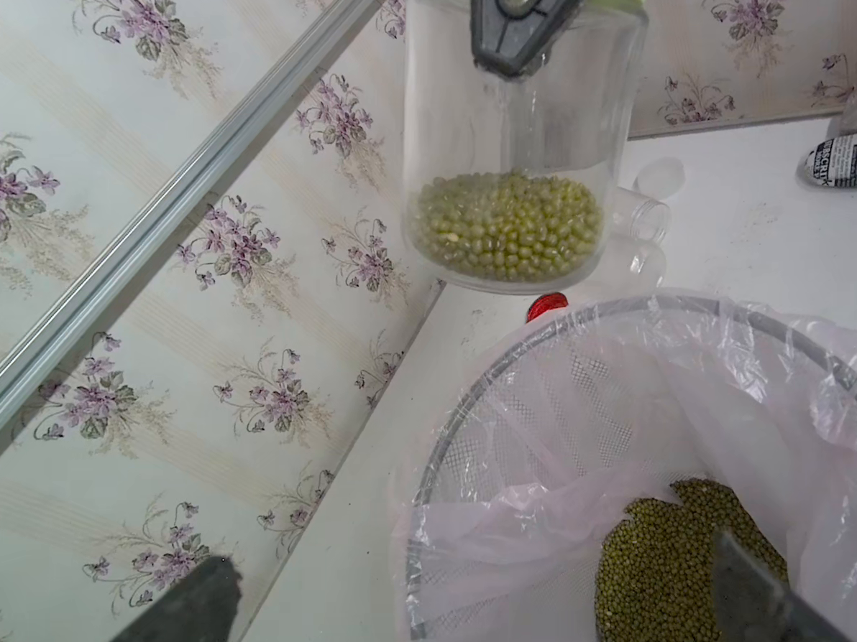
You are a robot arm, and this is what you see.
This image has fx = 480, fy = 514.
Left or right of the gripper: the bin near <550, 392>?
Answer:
Right, no doubt.
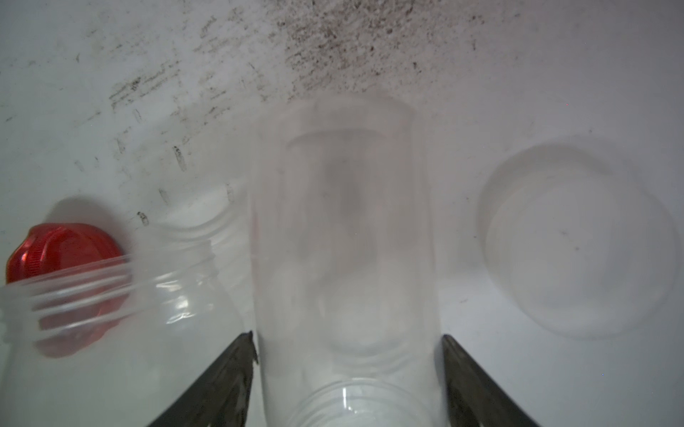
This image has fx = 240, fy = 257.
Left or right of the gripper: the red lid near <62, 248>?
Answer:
Left, no doubt.
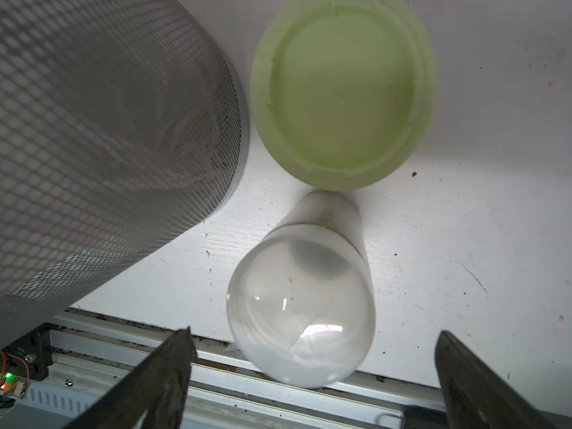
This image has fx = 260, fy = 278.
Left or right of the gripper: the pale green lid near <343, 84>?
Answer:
Right, no doubt.
